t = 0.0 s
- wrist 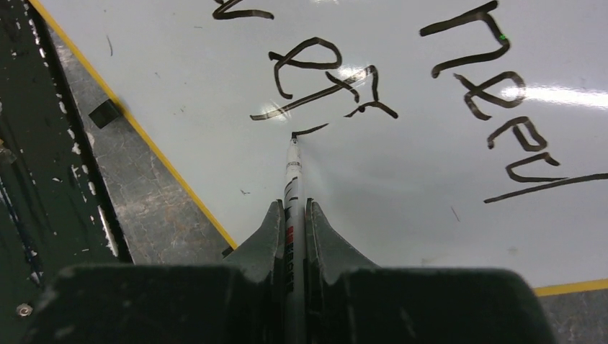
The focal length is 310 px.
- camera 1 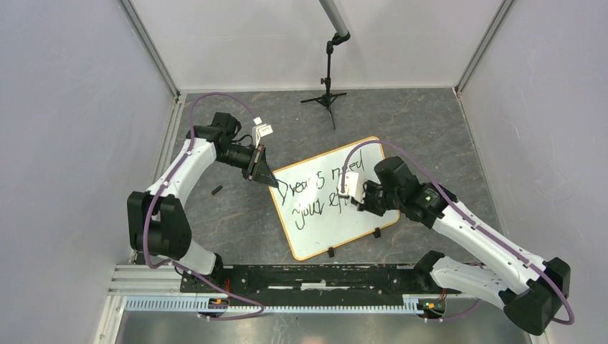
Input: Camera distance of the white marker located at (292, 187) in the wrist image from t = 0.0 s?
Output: 0.147 meters
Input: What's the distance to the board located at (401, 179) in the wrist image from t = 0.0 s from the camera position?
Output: 0.182 meters
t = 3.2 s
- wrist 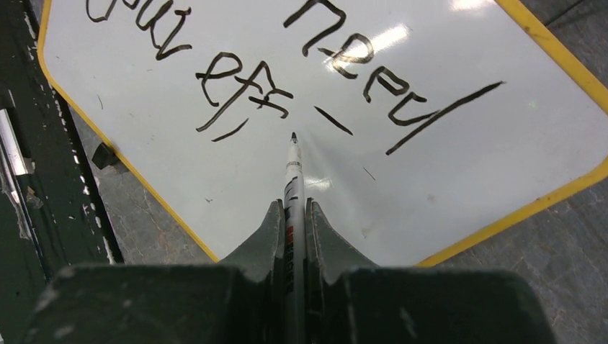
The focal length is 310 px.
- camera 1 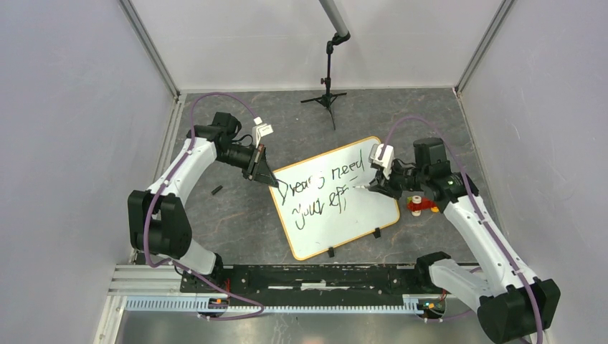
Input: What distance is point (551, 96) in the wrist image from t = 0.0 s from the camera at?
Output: 0.138 meters
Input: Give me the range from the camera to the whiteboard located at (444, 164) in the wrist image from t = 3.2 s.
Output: 0.177 meters
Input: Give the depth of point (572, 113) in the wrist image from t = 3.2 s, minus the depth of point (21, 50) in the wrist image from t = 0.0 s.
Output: -0.082 meters
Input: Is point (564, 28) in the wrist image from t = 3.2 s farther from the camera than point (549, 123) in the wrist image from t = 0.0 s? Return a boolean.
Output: true
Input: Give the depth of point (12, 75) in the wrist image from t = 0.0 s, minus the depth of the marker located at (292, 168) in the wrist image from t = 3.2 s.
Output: 0.073 meters
